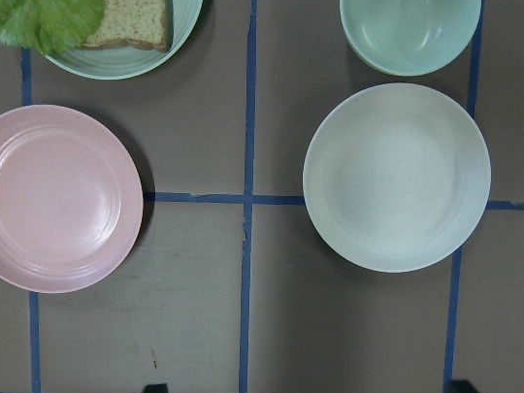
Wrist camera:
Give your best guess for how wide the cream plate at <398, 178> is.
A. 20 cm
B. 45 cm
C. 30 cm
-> A.
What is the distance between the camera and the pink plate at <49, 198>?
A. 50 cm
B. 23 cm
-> A.
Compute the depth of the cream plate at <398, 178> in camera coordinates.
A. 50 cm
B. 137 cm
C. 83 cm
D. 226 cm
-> A.
